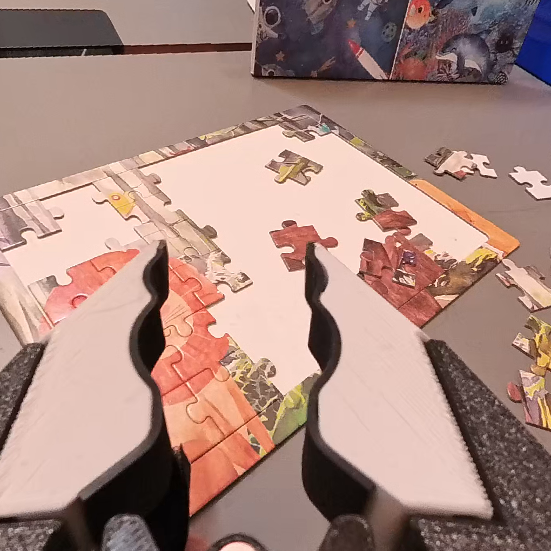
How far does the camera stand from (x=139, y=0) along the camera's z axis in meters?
0.519

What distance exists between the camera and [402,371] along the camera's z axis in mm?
87

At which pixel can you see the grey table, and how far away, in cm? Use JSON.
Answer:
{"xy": [61, 117], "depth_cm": 32.6}

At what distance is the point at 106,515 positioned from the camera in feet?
0.205

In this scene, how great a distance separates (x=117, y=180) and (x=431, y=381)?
0.841ft

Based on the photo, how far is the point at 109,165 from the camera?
0.973 ft

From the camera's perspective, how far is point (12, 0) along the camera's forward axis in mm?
457

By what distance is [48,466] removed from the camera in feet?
0.209

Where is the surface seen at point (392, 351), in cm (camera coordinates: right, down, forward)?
(2.4, 1.6, 9.1)

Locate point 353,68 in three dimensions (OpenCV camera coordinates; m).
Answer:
(0.075, -0.207, 0.455)

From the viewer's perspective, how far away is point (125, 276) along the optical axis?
0.367 feet

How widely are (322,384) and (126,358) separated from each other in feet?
0.127

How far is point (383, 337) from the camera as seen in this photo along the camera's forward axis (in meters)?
0.095
